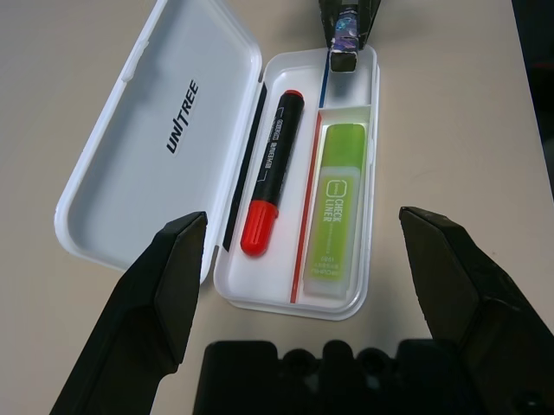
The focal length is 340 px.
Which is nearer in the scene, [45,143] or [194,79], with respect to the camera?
[194,79]

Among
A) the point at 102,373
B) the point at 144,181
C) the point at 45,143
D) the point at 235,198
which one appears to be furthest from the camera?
the point at 45,143

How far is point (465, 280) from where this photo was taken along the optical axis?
84 millimetres

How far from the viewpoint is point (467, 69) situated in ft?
0.832

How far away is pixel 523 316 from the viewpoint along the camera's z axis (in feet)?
0.240

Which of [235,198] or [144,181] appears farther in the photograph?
[235,198]

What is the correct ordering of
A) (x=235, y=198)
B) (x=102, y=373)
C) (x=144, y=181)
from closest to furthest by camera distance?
(x=102, y=373) < (x=144, y=181) < (x=235, y=198)

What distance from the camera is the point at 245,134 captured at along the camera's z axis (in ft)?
0.792

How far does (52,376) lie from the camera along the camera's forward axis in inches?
8.47

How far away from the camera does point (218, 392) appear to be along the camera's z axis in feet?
0.205

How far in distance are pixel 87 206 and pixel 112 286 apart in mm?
109

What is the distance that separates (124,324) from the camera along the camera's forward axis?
71 millimetres

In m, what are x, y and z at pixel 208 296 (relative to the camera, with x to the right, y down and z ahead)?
(-0.043, 0.055, 0.213)

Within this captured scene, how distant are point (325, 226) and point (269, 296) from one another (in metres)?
0.052

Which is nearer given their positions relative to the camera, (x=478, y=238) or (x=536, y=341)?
(x=536, y=341)

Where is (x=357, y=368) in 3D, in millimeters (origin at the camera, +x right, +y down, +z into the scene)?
(15, 31, 66)

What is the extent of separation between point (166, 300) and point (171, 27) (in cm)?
17.4

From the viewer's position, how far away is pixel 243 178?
23.5cm

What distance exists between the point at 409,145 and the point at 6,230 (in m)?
0.333

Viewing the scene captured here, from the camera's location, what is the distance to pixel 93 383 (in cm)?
6.1

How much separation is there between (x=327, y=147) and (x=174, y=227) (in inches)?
5.43

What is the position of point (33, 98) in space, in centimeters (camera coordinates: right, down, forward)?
(-27.7, -12.5, 38.4)

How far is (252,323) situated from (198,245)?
0.332 ft
